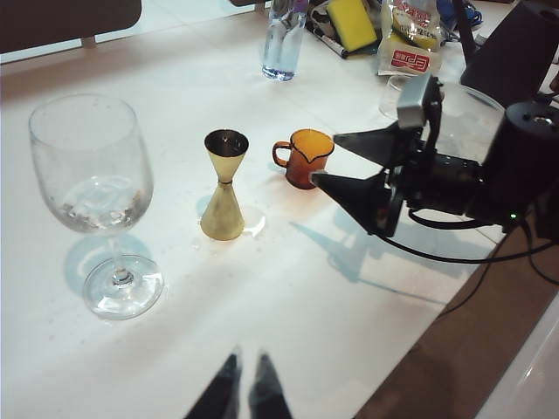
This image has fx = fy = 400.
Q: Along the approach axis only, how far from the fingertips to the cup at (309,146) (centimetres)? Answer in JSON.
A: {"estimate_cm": 42.8}
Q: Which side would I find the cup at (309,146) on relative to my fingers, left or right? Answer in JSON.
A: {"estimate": "right"}
